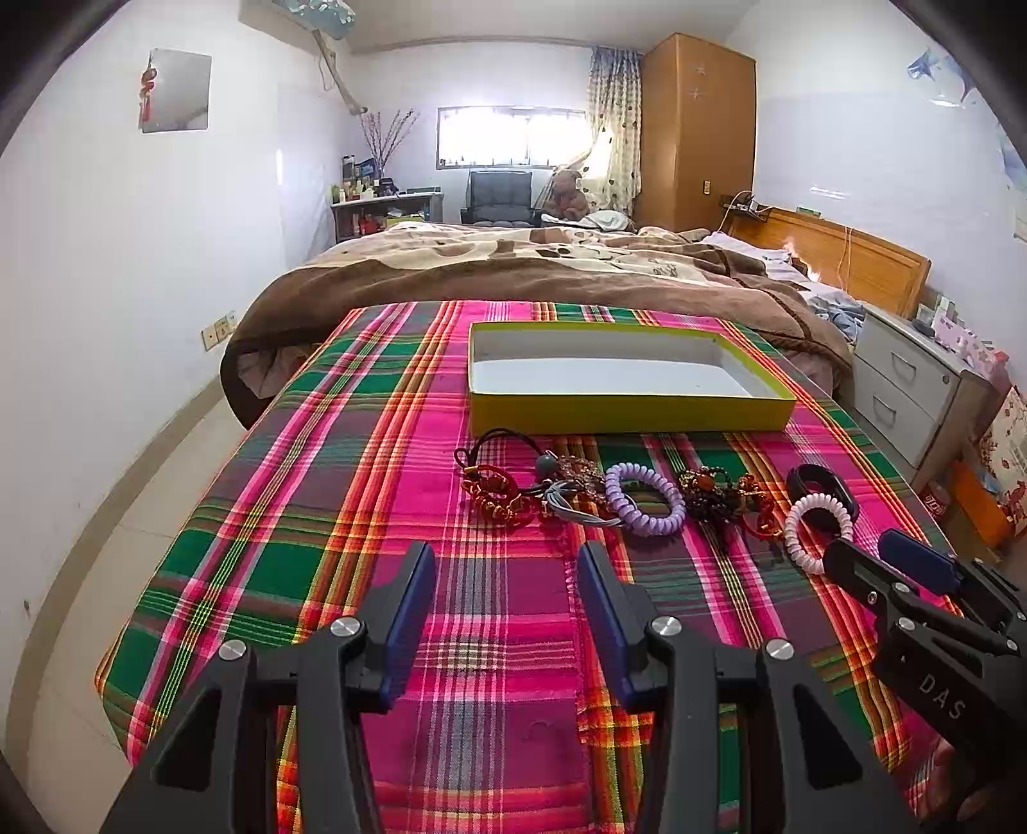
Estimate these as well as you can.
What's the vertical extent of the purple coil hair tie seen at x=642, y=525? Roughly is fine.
15 mm
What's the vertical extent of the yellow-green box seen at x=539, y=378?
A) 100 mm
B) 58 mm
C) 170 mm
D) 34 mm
D) 34 mm
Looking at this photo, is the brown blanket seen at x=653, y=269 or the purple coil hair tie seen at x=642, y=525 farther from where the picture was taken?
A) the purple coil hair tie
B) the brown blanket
B) the brown blanket
